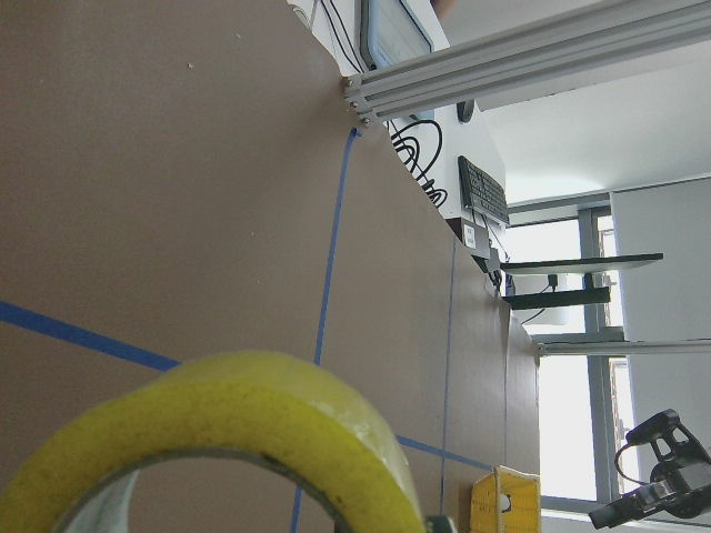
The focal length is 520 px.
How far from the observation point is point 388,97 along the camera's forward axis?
0.621m

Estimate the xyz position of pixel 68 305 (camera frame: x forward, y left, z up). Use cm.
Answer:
(30.9, 17.3, -2.2)

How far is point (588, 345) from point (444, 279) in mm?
903

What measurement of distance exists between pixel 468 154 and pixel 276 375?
1467mm

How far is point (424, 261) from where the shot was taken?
831mm

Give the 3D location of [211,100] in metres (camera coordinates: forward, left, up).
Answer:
(0.432, 0.121, 0.141)

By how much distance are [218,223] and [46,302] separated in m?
0.156

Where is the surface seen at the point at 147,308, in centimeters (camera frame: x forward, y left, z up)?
(35.9, 14.5, -2.7)

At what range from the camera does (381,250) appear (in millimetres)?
696

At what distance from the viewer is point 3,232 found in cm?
28.1

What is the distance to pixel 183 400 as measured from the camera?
0.117 metres

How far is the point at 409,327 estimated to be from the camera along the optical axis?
0.757m

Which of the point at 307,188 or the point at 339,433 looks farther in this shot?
the point at 307,188

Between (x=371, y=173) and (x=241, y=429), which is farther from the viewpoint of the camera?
(x=371, y=173)

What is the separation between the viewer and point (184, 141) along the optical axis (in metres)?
0.402

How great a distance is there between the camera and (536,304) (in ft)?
4.470

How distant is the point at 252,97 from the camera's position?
1.579 feet

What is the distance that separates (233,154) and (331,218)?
0.164m

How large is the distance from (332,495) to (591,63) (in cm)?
57.0

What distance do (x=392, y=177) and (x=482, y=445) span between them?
1.907ft

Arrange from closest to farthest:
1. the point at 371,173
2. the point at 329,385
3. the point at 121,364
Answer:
the point at 329,385, the point at 121,364, the point at 371,173

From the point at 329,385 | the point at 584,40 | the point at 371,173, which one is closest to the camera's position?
the point at 329,385

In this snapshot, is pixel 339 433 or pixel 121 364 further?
pixel 121 364
